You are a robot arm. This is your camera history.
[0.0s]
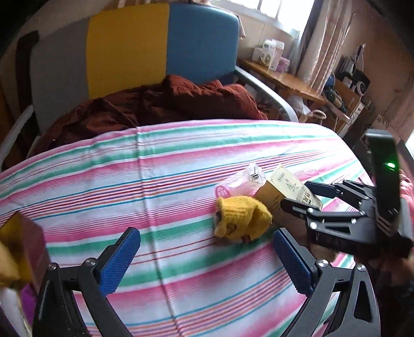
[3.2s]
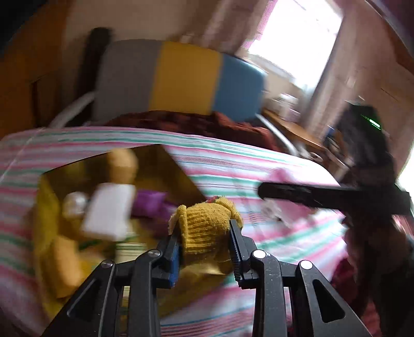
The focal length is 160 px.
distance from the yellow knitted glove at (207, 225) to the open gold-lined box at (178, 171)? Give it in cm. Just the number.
20.2
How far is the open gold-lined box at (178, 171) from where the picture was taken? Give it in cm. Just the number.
29.0
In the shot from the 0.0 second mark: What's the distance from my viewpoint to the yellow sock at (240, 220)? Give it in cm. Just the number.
14.9
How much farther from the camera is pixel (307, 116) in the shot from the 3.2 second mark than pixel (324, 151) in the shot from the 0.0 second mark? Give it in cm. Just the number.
101.8
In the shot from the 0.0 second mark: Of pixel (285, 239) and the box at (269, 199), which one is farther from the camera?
box at (269, 199)
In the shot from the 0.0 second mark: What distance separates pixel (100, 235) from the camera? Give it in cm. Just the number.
15.6
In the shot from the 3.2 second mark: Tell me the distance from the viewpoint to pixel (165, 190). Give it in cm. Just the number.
30.5
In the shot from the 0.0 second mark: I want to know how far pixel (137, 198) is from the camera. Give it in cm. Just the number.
19.7
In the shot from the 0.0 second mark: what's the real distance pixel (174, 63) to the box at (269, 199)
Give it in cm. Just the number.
71.7
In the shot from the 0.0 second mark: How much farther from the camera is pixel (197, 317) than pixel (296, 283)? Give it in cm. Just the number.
5.9
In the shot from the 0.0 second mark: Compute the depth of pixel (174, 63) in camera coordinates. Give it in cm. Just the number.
57.6
